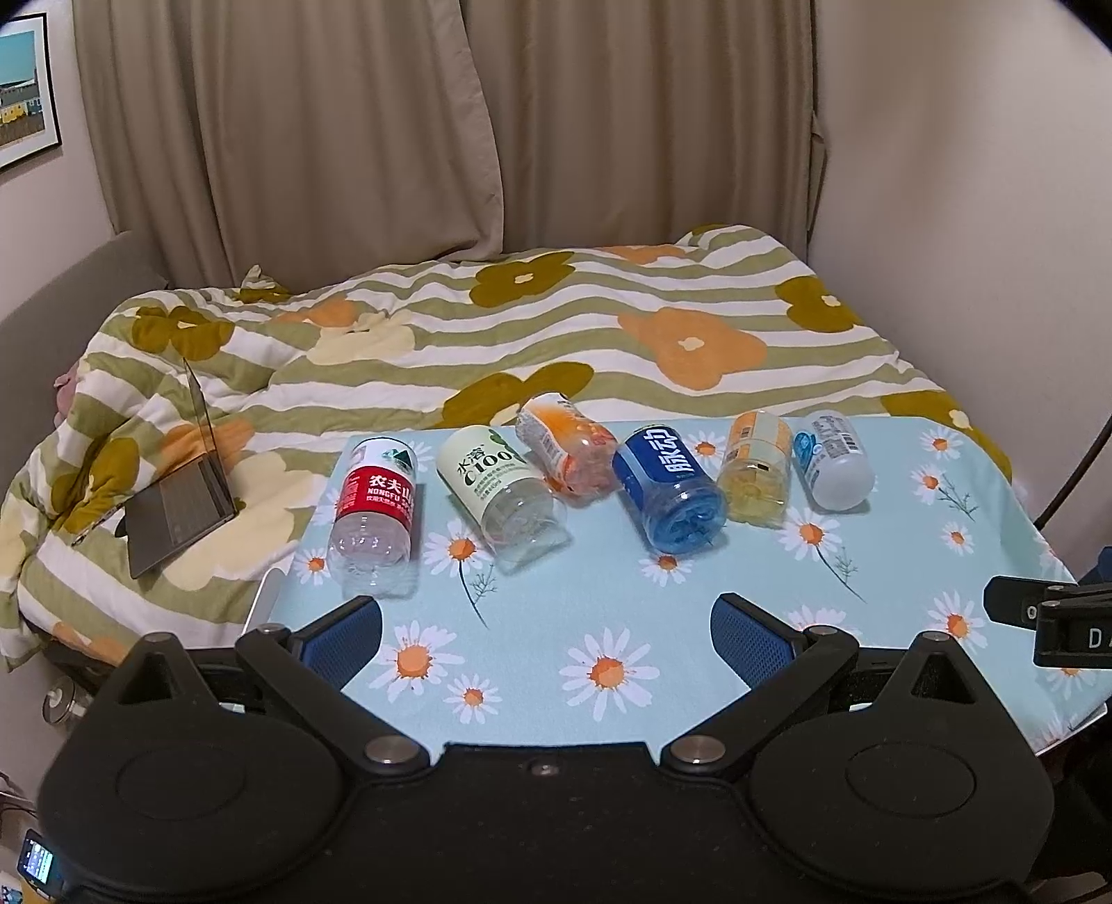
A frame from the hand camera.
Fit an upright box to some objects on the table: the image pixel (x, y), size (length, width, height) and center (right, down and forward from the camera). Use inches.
blue plastic bottle: [682, 510]; [3.3, 2.3, 2.4]; [3.2, 1.3, 15.1] in
white plastic bottle: [370, 532]; [3.9, 2.3, 2.3]; [-5.3, 1.8, 15.4] in
yellow plastic bottle: [753, 478]; [2.9, 2.2, 2.2]; [6.4, 0.6, 15.8] in
white plastic bottle: [516, 512]; [3.7, 2.9, 2.4]; [-1.6, 1.2, 15.8] in

